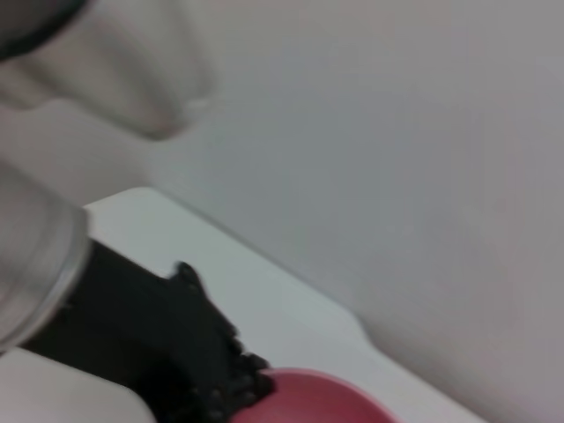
Estimate how far from the lens the point at 544,272 is.
(A) 19 centimetres
(B) 41 centimetres
Answer: (B)
Give an estimate of the distance between the point at 551,277 and the point at 40,383.
(A) 44 centimetres
(B) 21 centimetres
(C) 10 centimetres
Answer: (A)
What is the distance between the camera and the point at 278,309?
(A) 93 centimetres
(B) 151 centimetres
(C) 35 centimetres
(D) 57 centimetres
Answer: (D)
What depth does the camera see the point at 436,345 at?
(A) 35 centimetres
(B) 17 centimetres
(C) 24 centimetres
(D) 51 centimetres
Answer: (D)
If you measured straight from the point at 342,339 to the point at 278,309 with a ruler, what would you get?
(A) 5 centimetres
(B) 8 centimetres
(C) 4 centimetres
(D) 2 centimetres
Answer: (B)
Which one is farther, camera-wise: the point at 551,277 or the point at 342,339?
(A) the point at 342,339
(B) the point at 551,277
Answer: (A)
Tell me how much more distant the point at 257,281 is than the point at 40,383.
(A) 13 centimetres
(B) 26 centimetres
Answer: (A)
